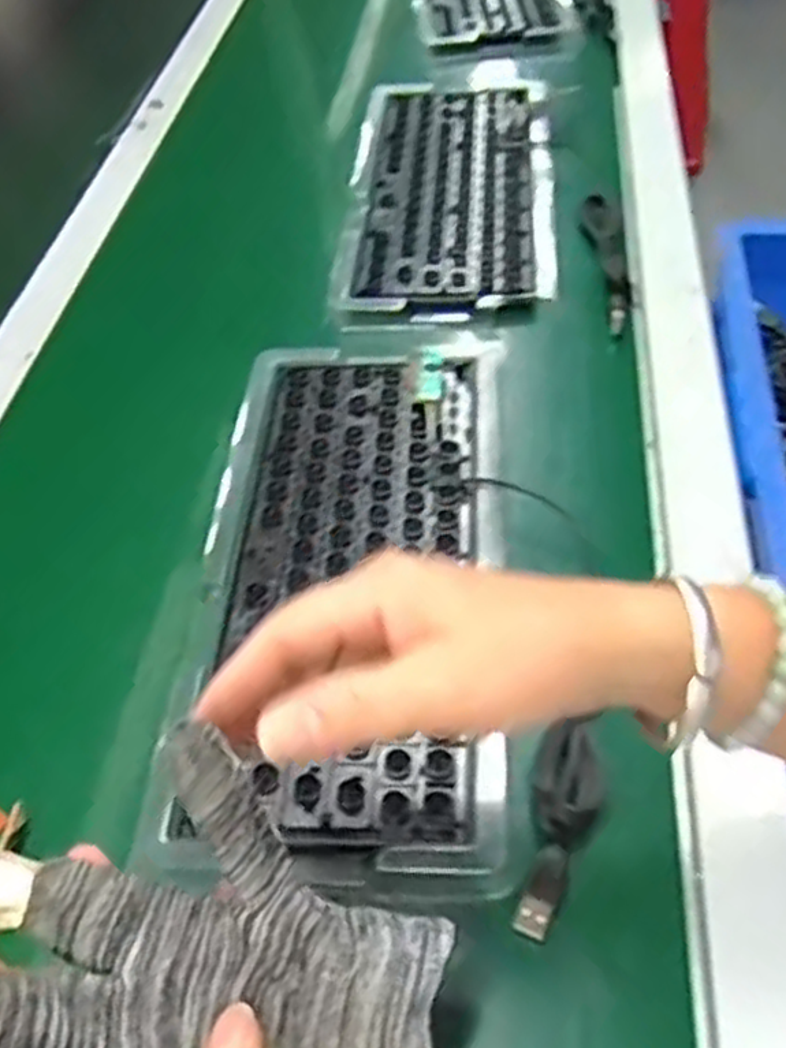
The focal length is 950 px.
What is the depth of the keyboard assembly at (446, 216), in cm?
74.2
